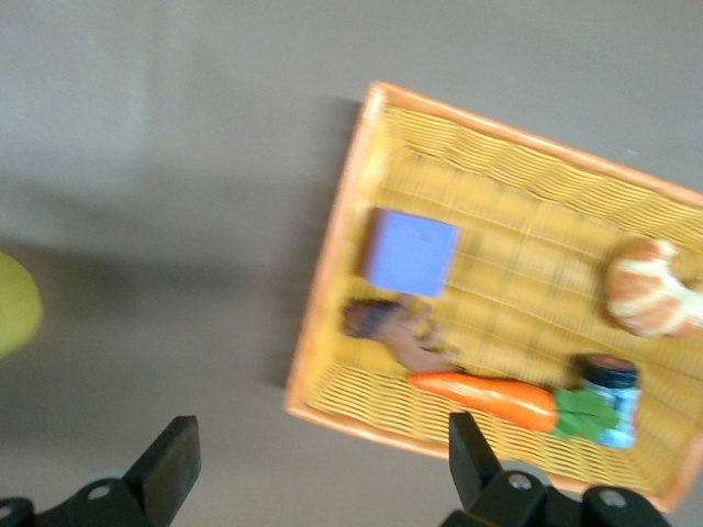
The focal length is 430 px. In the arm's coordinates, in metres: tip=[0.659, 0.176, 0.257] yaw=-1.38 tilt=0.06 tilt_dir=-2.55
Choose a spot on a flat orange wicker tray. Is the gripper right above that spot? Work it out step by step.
Flat orange wicker tray: at (330, 318)
Where the gripper would land: (333, 298)
Gap right in the picture ≈ -0.004 m
Gap up in the picture ≈ -0.024 m
Picture right, in the arm's axes = (cos(yaw), sin(yaw)) = (cos(-1.38), sin(-1.38)) = (0.190, -0.982)
Picture up, in the arm's axes = (-sin(yaw), cos(yaw)) = (0.982, 0.190)
Move = gap right × picture right + gap up × picture up = -0.004 × (0.190, -0.982) + (-0.024) × (0.982, 0.190) = (-0.024, -0.001) m
Target = tip + move = (0.659, 0.176) + (-0.024, -0.001) = (0.635, 0.175) m
Distance to move = √((-0.024)² + (-0.001)²) = 0.024 m
Lined up (within 0.02 m)? 0.024 ≥ 0.02, so no
